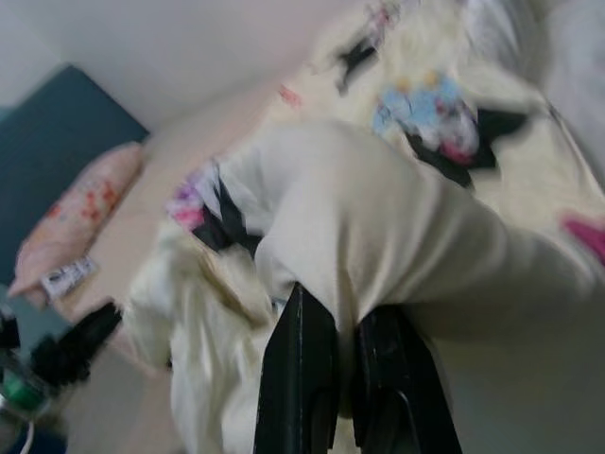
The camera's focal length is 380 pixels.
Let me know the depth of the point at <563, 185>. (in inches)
Roughly 11.1 inches
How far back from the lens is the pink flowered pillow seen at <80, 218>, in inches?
Roughly 46.1 inches
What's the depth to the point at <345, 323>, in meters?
Roughly 0.073 meters
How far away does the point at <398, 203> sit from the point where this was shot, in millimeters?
Roughly 89 millimeters
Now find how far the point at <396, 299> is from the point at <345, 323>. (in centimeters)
Roughly 1.3 centimeters
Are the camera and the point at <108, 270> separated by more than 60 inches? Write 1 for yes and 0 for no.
0
